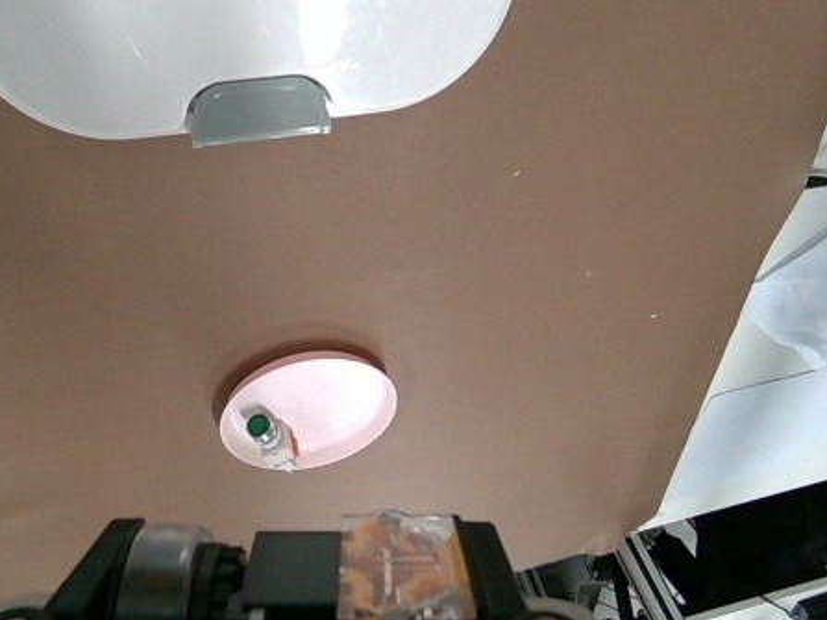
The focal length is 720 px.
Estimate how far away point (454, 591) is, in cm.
12.2
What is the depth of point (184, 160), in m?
0.512
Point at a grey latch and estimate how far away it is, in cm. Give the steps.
Position in the image: (232, 111)
Edges: (190, 117), (326, 102)
Size in the image = √((326 - 190)² + (117 - 102)²) = 137 px
True size ≈ 6.1 cm
Depth = focal length × true size / size in the image = 720 × 6.1 / 137 = 32.1 cm
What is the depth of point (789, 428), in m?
1.073
